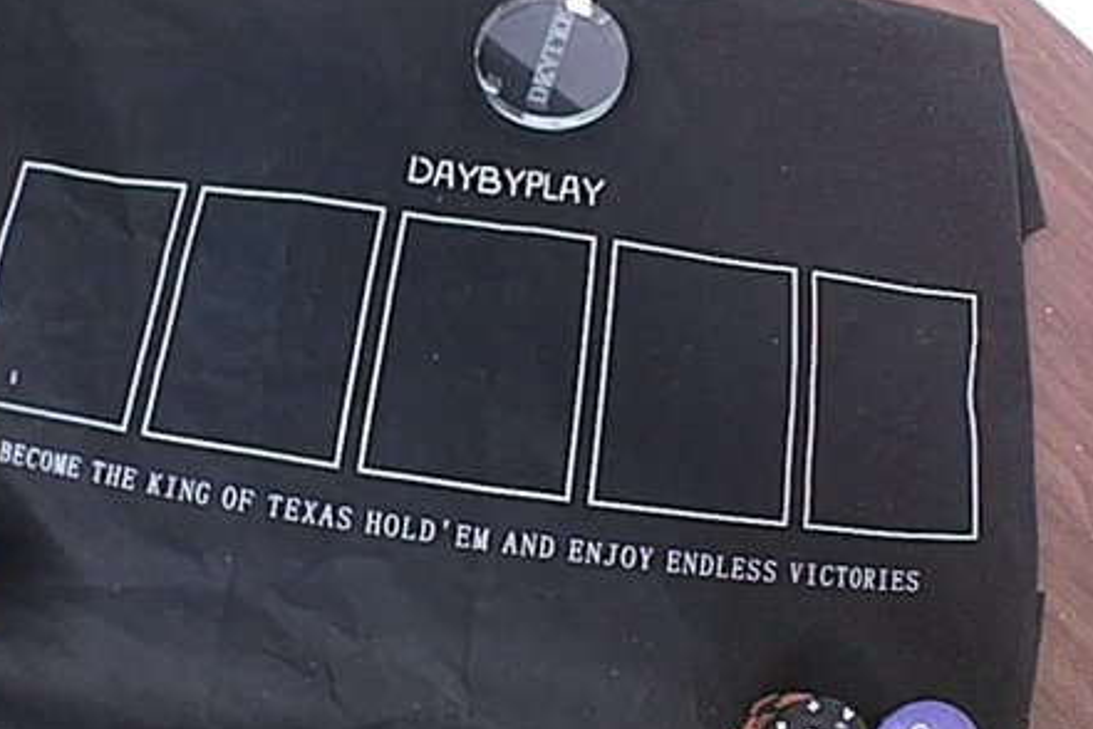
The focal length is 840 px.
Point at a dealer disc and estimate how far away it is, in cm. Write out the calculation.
Position in the image: (548, 48)
Opposite edges: (474, 60), (628, 60)
Apparent size = 628 − 474 = 154 px
Real size ≈ 6.0 cm
Depth = focal length × real size ÷ apparent size = 840 × 6.0 ÷ 154 = 32.7 cm
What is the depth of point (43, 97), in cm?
30.7
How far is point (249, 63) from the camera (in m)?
0.316
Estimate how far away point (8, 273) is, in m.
0.288
